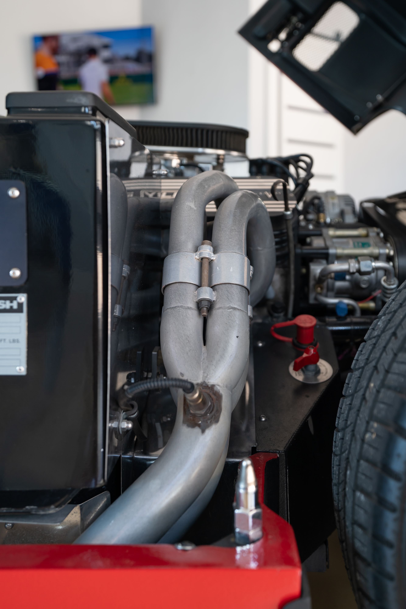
**Question:** Pick the nearer of the metal switch base plate and the aluminum fitting near <247, 506>.
**Answer:** aluminum fitting

**Question:** Pick the nearer of the exhaust header pipe and point <395, 450>.
**Answer:** point <395, 450>

**Question:** Pick the nearer of point <272, 432> and point <39, 213>.
**Answer:** point <39, 213>

**Question:** How far from the camera would you say point <28, 469> is (cm)? Digits only.
**Answer:** 74.3

**Question:** Say the depth of the black wire near <159, 385>. I need it in cm. Digits only.
**Answer:** 72.9

